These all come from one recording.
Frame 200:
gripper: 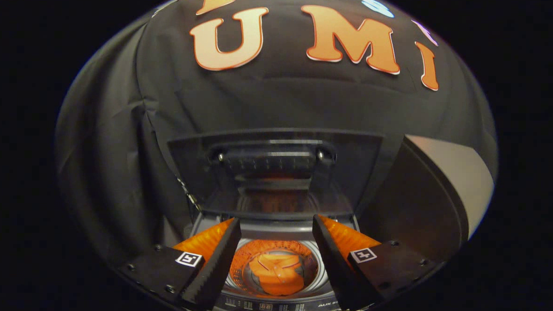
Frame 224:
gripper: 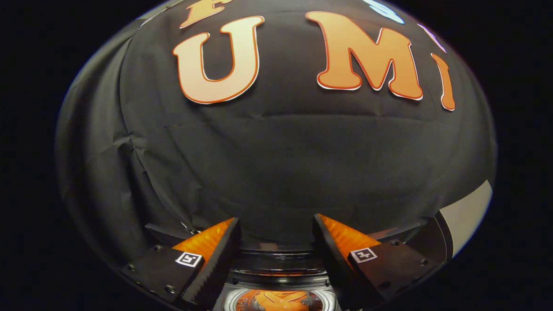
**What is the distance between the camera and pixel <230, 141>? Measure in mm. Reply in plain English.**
It's 470 mm away.

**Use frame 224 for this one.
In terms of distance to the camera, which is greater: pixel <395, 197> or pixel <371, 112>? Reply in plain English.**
Pixel <395, 197> is deeper.

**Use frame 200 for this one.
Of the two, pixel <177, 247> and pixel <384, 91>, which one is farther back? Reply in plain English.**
Pixel <384, 91>.

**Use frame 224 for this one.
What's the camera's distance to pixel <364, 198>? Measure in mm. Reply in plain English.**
Approximately 506 mm.

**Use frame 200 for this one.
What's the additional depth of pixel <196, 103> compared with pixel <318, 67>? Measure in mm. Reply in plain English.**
By about 139 mm.

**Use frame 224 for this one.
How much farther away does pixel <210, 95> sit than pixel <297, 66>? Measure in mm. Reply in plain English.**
I'd say 70 mm.

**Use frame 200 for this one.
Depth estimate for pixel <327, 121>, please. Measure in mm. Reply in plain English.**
The depth is 544 mm.

